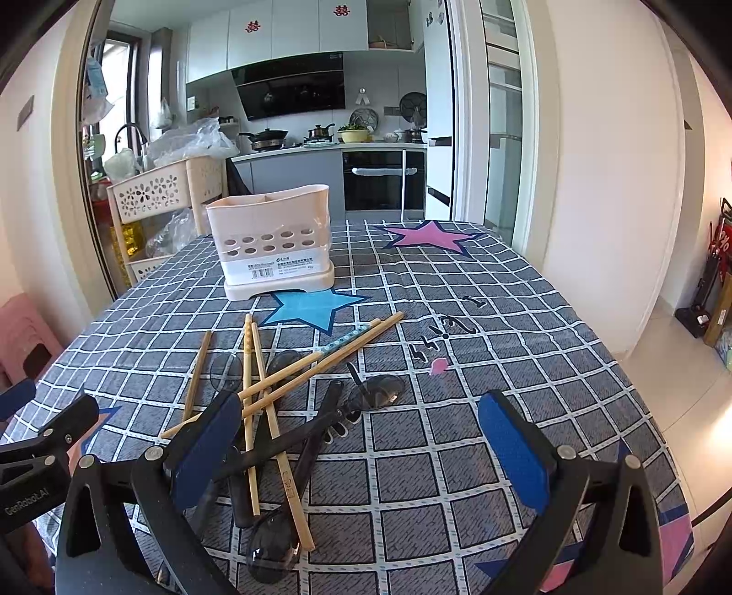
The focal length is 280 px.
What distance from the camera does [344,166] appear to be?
1.818 meters

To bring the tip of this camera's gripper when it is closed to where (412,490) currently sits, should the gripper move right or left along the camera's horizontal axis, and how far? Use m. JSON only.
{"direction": "right", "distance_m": 0.033}

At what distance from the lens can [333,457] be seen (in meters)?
0.172

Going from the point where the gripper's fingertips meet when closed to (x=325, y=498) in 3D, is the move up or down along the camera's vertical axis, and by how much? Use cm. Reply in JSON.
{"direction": "down", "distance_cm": 7.8}

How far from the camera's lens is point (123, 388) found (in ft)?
0.702

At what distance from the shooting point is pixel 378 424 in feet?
0.644

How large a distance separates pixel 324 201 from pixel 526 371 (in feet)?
0.949

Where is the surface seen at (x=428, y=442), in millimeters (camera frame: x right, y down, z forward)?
(49, 91, 179)

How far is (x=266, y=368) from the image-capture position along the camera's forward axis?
0.249 meters

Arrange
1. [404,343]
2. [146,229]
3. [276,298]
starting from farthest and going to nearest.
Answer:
[146,229] → [276,298] → [404,343]

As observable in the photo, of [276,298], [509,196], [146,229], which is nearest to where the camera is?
[276,298]

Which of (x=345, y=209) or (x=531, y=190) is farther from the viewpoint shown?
(x=345, y=209)

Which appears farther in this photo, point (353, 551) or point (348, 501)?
point (348, 501)

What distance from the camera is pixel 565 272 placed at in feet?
1.819

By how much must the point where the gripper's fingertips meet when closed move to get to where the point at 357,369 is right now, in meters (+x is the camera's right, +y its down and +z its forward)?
(-0.001, 0.014, 0.117)

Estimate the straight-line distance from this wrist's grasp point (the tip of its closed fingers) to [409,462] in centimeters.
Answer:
8.0

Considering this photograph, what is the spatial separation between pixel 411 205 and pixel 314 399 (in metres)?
2.017

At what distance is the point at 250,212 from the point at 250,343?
0.498ft

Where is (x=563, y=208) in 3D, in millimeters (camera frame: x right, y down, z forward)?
(505, -257, 522)

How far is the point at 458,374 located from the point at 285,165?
2.009 m

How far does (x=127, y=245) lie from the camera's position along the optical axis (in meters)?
0.814

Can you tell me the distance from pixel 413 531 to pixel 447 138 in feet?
4.338

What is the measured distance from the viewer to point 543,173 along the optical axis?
1.655 feet

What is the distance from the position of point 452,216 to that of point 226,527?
29.82 inches

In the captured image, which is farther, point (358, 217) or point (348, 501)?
point (358, 217)

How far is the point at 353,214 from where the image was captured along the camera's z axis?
6.628 feet

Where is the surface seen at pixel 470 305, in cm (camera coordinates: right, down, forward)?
(13.8, -0.9, 32.7)
